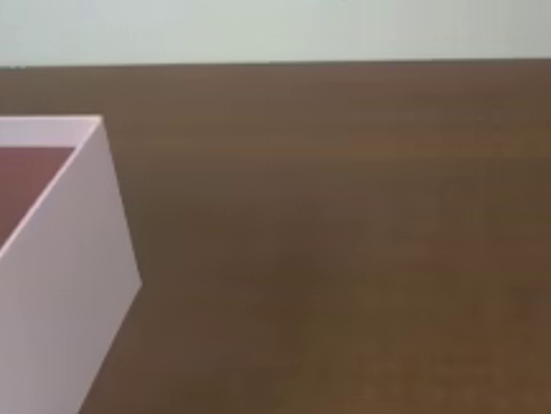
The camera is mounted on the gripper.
how far away is point (384, 387) from the camera in this shot -> roughly 13.3 inches
Give me the range from the camera to point (257, 333). -> roughly 14.8 inches
Point (217, 123): less than 30 inches from camera? -> yes
How far is it from point (44, 201) over to point (217, 123)? -> roughly 10.0 inches
Where along the depth axis is point (529, 262), counting from the camera? -> roughly 15.6 inches
Find the depth of point (44, 201). -> roughly 12.3 inches
